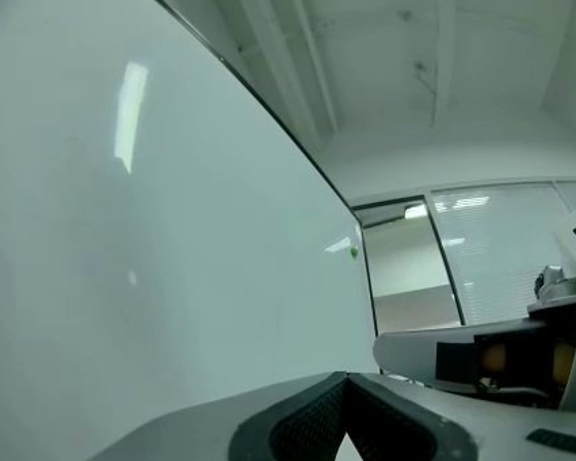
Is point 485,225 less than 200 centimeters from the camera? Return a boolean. True
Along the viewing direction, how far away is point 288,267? Depth: 27.4 centimeters.
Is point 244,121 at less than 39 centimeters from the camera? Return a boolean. True
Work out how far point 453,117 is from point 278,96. 169.6 centimeters
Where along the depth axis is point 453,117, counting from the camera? Close to 158.2 centimeters.
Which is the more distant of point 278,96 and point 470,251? Point 278,96.
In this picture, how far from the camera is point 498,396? Depth: 4.1 centimeters.
